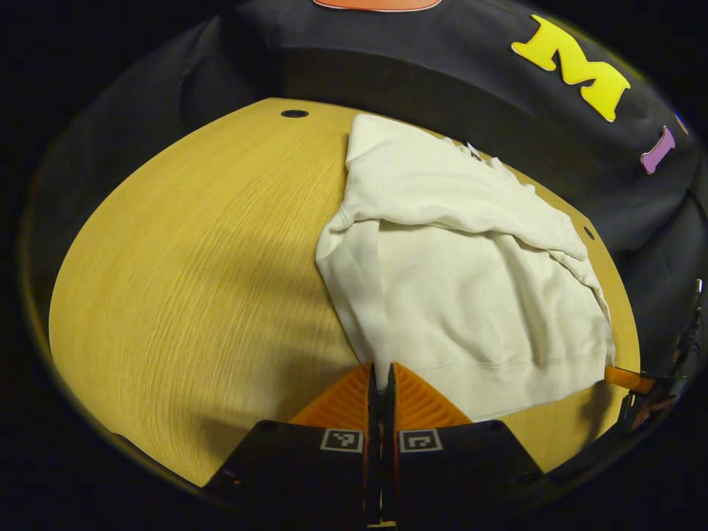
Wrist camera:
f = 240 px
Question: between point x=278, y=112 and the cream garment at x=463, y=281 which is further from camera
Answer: Point x=278, y=112.

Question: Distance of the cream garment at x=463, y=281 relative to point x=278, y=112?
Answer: Around 18.4 inches.

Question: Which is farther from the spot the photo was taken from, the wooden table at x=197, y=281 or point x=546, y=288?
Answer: Point x=546, y=288.

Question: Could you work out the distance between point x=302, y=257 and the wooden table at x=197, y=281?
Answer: Around 3.4 inches.

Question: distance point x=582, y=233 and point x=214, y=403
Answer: Around 30.3 inches.

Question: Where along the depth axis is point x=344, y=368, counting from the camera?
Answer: Around 5.5 inches.

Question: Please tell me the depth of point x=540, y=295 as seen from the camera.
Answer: Around 7.1 inches.

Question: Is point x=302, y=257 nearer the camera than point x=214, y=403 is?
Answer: Nope.

